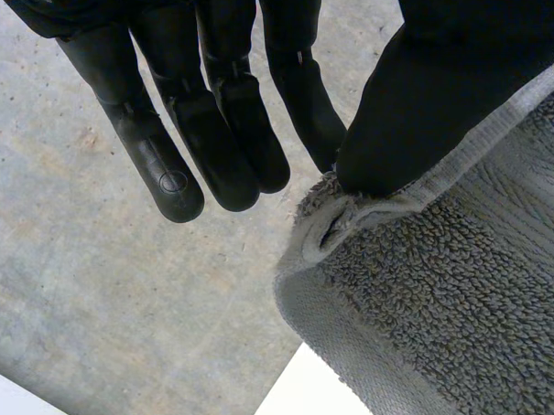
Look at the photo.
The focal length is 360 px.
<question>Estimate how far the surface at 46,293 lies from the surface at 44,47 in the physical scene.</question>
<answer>33.6 centimetres</answer>
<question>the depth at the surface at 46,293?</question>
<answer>48.1 centimetres</answer>
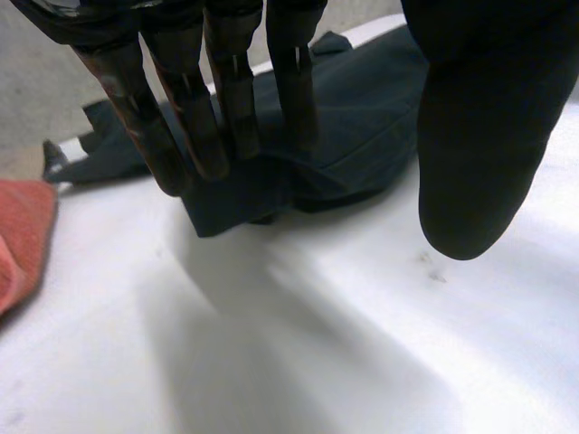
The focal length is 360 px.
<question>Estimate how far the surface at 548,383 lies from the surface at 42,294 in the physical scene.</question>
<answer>31.0 centimetres</answer>
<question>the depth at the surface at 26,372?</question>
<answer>20.3 centimetres</answer>
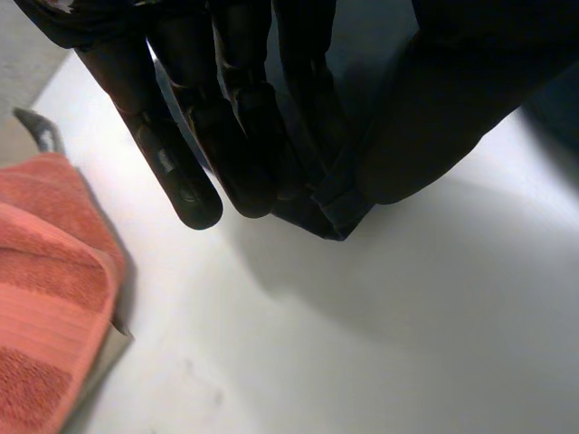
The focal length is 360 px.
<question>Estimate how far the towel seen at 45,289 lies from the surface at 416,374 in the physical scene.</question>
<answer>20.5 centimetres</answer>
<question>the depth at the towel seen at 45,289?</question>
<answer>20.6 centimetres</answer>
